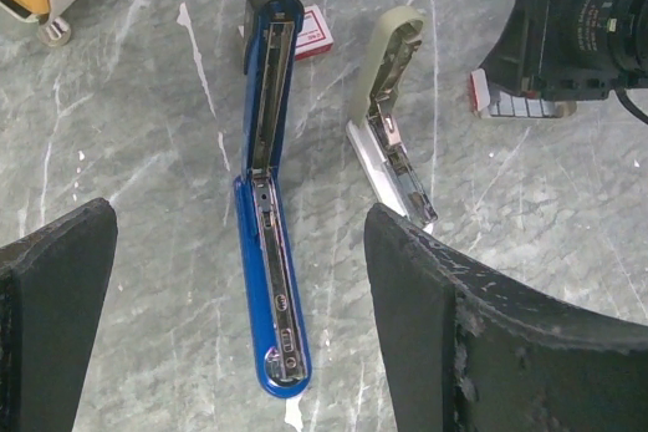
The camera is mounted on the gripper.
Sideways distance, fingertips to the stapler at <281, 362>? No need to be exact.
right: 2 centimetres
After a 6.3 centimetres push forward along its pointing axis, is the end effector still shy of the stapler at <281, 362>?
no
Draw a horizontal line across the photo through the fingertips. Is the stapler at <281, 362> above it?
no
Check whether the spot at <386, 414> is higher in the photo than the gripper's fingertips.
no
